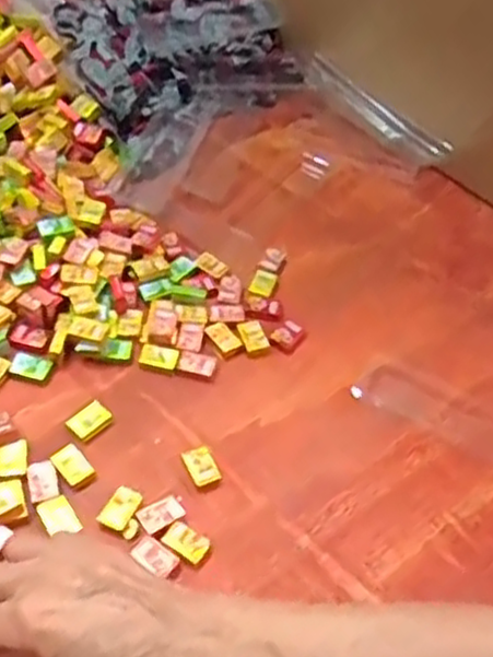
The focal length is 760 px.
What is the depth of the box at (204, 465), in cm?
47.0
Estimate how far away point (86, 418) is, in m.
0.48
